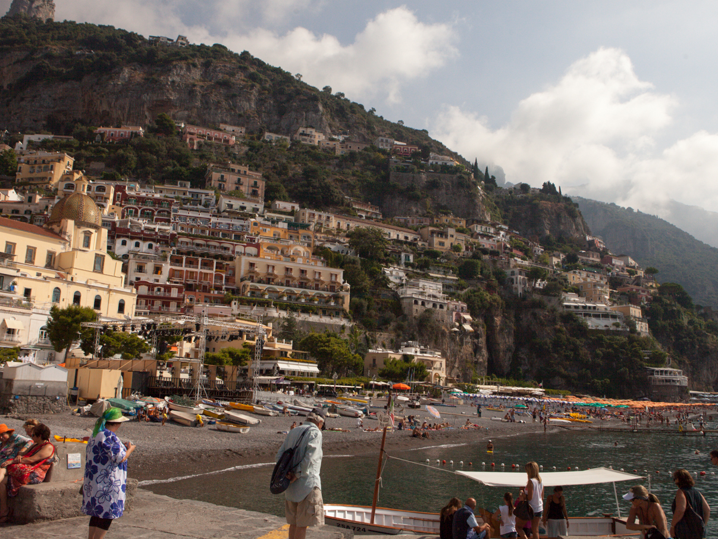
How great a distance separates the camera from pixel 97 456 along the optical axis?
4.83 m

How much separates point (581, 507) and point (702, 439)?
99.5 ft

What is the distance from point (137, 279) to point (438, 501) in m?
44.3

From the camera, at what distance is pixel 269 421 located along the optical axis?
29673mm

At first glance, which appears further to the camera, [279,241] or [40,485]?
[279,241]

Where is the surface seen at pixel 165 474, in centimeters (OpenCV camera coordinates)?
(-589, 622, 1669)

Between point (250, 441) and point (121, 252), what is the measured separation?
134ft

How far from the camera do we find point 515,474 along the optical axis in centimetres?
1236

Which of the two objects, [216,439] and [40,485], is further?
[216,439]

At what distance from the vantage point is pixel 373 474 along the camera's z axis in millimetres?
20184

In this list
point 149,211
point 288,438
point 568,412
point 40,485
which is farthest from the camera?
point 149,211

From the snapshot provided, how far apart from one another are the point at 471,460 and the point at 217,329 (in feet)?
85.1

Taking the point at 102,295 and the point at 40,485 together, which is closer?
the point at 40,485

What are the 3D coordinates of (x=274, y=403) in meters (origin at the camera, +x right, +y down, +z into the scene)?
(-5.42, 8.57, 35.16)

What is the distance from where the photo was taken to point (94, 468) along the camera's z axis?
480 cm

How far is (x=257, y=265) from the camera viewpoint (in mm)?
61798

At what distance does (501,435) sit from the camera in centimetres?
3792

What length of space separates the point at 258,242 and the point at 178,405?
43.3 meters

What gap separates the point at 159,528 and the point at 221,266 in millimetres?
58408

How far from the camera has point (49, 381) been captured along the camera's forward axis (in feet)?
69.7

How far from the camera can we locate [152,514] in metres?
6.28

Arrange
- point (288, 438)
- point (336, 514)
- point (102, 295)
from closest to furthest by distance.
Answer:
1. point (288, 438)
2. point (336, 514)
3. point (102, 295)

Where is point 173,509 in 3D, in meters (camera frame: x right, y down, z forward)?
(-2.20, 2.84, 6.52)
